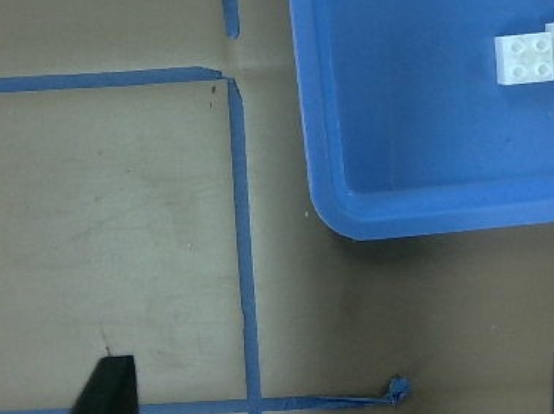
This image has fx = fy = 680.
Would nudging the camera leftward bring the block at pixel 522,55 closer to the middle of the view?
(1) no
(2) yes
(1)
To get the block at pixel 522,55 out of the picture by the longest sideways route, do I slide it left or right?
(1) right
(2) left
(2)
